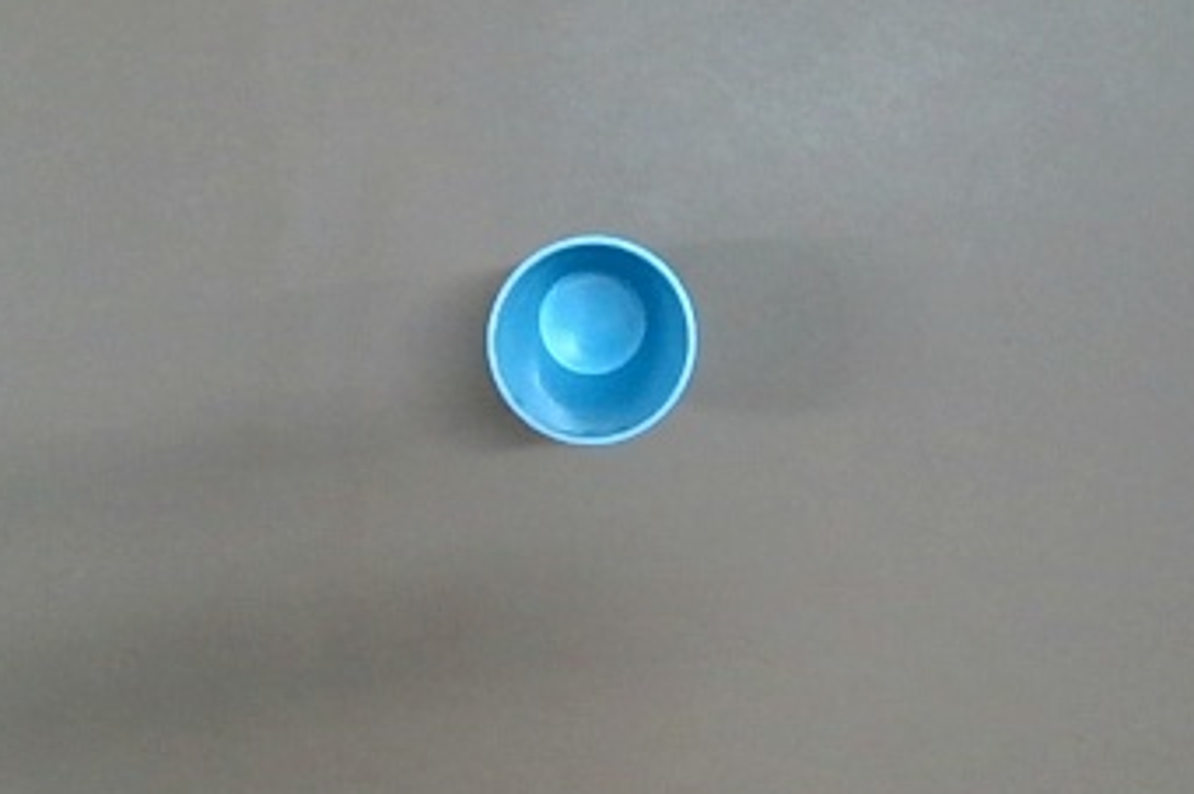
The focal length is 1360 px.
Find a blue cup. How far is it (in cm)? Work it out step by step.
Location: (589, 334)
Edge pixels: (488, 339), (695, 339)
Size in pixels = 695 - 488 = 207 px
Physical size ~ 8.8 cm
Distance from the camera = focal length * physical size / size in pixels = 1360 * 8.8 / 207 = 57.8 cm
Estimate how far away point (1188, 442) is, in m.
0.613
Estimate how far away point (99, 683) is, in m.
0.633
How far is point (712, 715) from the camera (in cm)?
63.3
